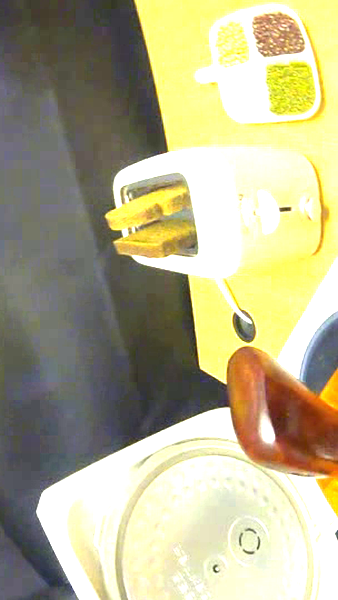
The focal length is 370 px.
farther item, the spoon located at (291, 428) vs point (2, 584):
Point (2, 584)
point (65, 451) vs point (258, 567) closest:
Point (258, 567)
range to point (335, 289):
224 mm
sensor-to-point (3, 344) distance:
508 mm
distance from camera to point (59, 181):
523 mm
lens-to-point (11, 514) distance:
506 mm
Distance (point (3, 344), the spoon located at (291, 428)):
540 mm
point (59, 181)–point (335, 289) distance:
468 mm
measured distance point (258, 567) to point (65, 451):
475 mm
